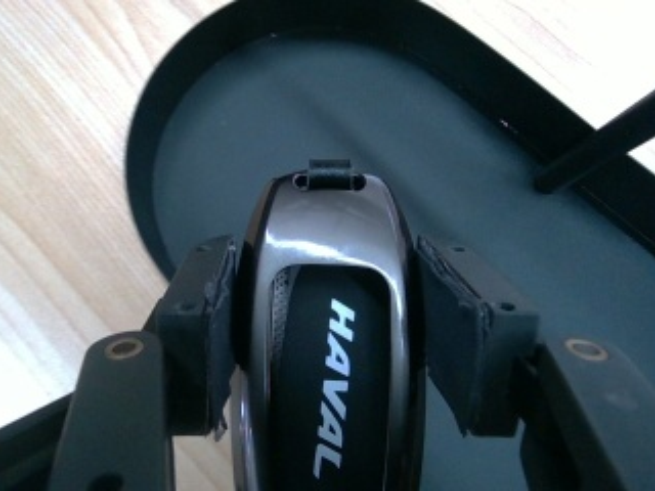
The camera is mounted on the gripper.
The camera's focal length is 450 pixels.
Depth of the dark oval tray at (x=193, y=123) from the viewer, in centimeters? Number only. Answer: 20.1
What distance separates the thin black rod at (x=631, y=117) from the dark oval tray at (x=193, y=123), in centimeters? Number only. Answer: 16.6
When you look at this photo, can you tell me which of the two, point (x=434, y=459) or the thin black rod at (x=631, y=117), is positioned farther away from the camera that took it? Answer: point (x=434, y=459)
i need the depth for point (x=484, y=144)
Give it in centimeters. Number only. Answer: 20.4
From where this photo was taken, how far away is point (x=162, y=363), in centimeters? Number only. Answer: 6.2
distance from camera to point (x=645, y=21), in centimeters? Number only. Answer: 22.2
